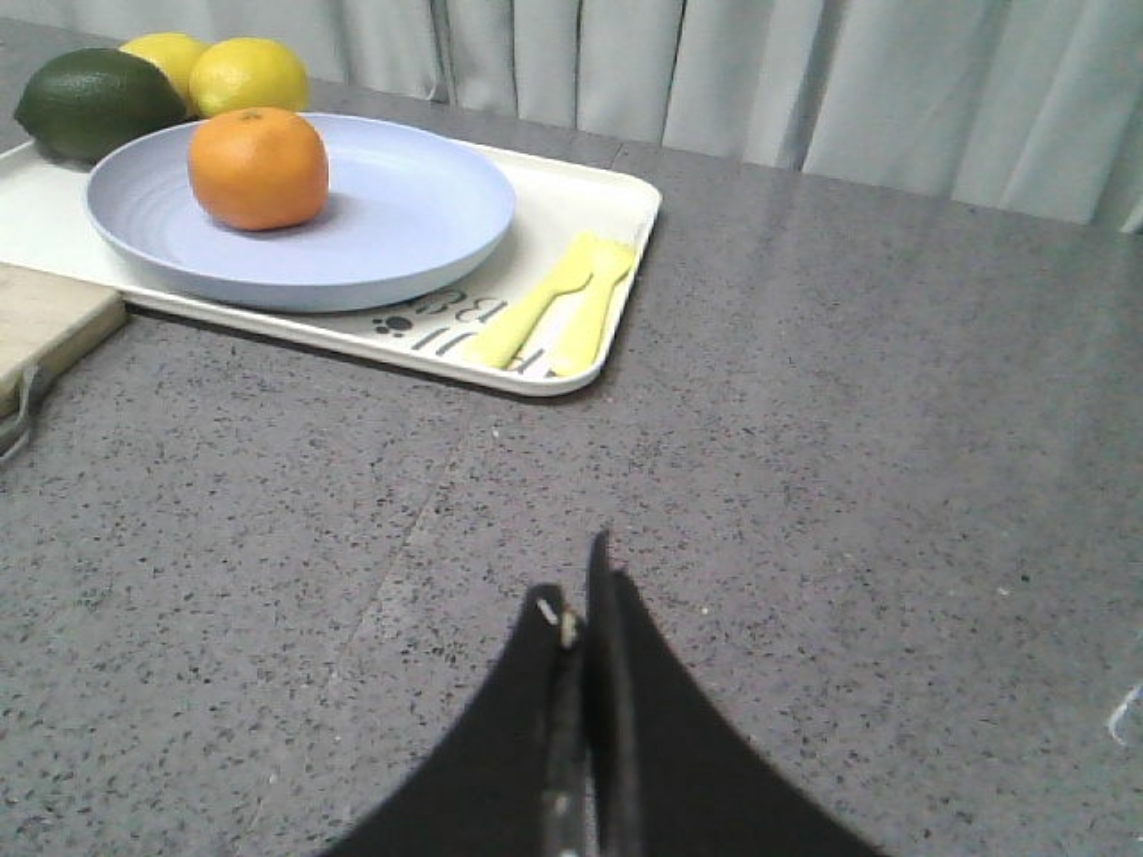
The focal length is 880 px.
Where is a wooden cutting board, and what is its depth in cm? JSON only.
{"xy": [54, 316], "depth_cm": 38.6}
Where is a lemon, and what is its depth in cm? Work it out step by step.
Position in the image: (240, 72)
Endpoints: (189, 80), (306, 71)
Apparent span = sqrt((306 - 189)^2 + (80 - 71)^2) = 117 px
Real span ≈ 7.4 cm
Distance from the camera = focal length * real span / apparent span = 880 * 7.4 / 117 = 55.7 cm
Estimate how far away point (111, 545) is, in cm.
30.9
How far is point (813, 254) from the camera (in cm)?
56.8
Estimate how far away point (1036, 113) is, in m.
0.629
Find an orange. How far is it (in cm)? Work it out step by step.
Position in the image: (256, 159)
Endpoints: (258, 108), (258, 229)
Apparent span = 229 - 108 = 121 px
Real span ≈ 6.3 cm
Distance from the camera = focal length * real span / apparent span = 880 * 6.3 / 121 = 45.8 cm
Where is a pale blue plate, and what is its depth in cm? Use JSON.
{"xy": [418, 213], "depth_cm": 54.5}
